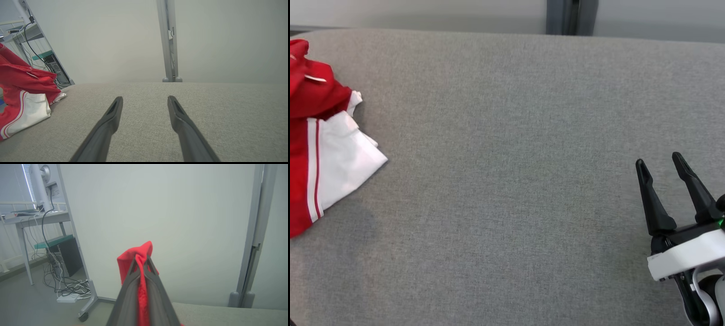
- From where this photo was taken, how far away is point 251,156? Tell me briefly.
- It's roughly 14.0 cm from the lens.
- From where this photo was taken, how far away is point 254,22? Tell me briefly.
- It's roughly 38.8 cm from the lens.
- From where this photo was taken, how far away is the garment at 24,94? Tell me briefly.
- It's roughly 32.5 cm from the lens.
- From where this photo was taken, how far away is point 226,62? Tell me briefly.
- It's roughly 50.8 cm from the lens.
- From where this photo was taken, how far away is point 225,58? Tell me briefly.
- It's roughly 50.0 cm from the lens.
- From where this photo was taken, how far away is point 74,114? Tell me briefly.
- It's roughly 31.3 cm from the lens.
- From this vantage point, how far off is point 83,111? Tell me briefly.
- That's 31.5 cm.
